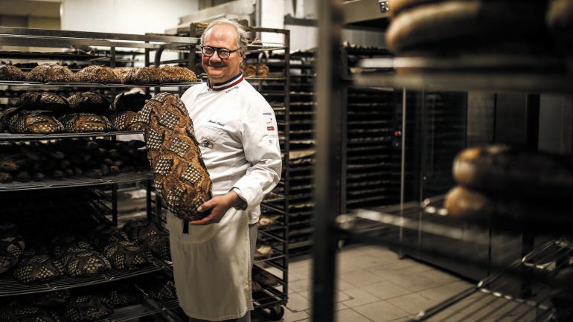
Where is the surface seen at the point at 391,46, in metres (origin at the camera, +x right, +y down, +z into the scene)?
(0.21, -0.23, 1.07)

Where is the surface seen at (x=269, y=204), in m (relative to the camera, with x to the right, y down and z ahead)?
(-0.13, 0.33, 3.98)

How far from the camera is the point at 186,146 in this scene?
2.19 m

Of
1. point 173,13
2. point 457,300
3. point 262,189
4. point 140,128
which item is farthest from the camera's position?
point 173,13

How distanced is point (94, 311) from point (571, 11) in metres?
2.59

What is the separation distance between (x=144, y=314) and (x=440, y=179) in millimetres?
2557

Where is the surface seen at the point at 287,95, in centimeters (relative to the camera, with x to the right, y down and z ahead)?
(1, -43, 347)

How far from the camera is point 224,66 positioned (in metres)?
2.44

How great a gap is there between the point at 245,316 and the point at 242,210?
23.4 inches

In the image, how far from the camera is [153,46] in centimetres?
311

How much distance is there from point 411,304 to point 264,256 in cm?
111

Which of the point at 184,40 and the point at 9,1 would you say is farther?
the point at 9,1

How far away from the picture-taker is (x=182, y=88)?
3.35m

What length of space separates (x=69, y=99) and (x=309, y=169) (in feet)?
7.42

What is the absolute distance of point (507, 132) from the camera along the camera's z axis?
3.74 m

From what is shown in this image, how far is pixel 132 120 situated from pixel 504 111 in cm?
257

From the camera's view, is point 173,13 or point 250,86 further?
point 173,13

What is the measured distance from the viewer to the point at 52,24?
827 cm

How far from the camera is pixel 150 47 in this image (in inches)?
123

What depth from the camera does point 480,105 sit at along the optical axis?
156 inches

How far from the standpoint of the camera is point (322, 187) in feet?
3.53

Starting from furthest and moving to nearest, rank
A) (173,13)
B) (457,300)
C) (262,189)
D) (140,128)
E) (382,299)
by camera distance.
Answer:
(173,13)
(382,299)
(140,128)
(262,189)
(457,300)

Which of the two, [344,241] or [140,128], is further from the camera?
[344,241]
